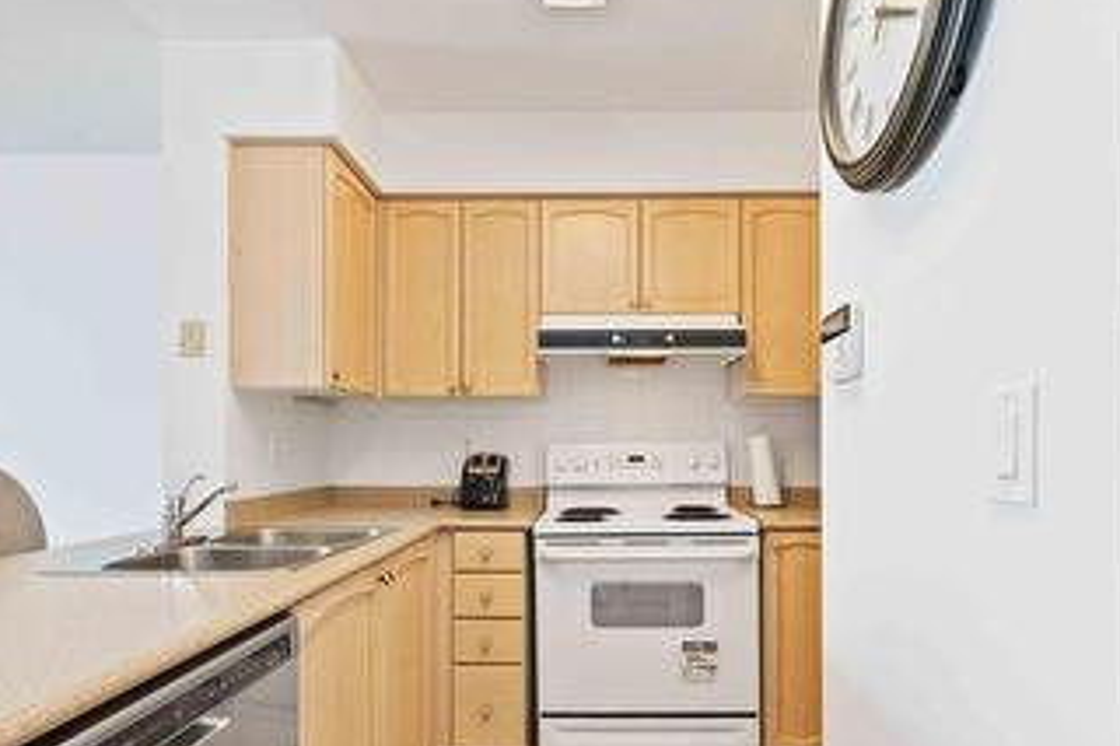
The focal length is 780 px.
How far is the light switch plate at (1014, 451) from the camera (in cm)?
74.4
